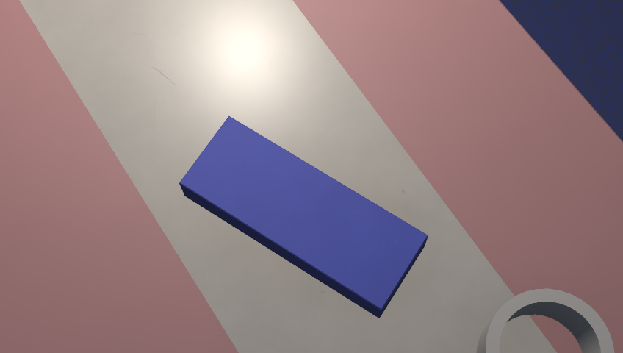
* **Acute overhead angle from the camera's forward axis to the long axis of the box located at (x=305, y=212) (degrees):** 54°
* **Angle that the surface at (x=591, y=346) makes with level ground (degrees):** 90°
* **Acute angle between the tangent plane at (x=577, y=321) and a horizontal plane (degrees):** 90°
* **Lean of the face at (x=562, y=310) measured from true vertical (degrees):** 0°
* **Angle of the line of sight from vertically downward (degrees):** 21°
